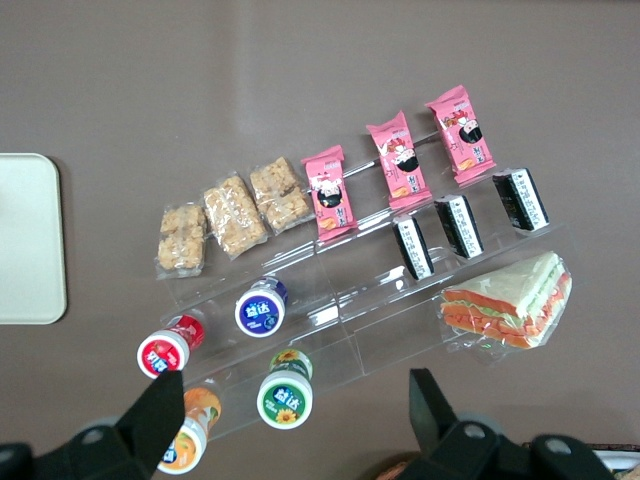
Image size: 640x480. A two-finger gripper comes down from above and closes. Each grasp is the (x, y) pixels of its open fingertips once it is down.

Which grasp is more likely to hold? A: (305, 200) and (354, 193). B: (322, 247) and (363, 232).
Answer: A

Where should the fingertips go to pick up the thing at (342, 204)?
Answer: [[307, 206], [353, 194]]

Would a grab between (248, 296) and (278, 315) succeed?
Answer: No

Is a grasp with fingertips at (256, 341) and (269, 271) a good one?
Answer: Yes

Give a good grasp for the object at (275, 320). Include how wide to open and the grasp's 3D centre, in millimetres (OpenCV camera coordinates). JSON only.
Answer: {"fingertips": [[236, 290], [290, 322]], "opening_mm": 76, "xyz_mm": [-73, 80, 468]}

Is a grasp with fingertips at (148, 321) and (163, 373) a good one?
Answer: Yes

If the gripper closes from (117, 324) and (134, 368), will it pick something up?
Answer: No

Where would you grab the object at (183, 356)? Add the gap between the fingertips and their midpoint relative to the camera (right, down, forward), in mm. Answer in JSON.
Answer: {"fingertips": [[160, 318], [176, 364]], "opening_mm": 60, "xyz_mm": [-191, 124, 470]}

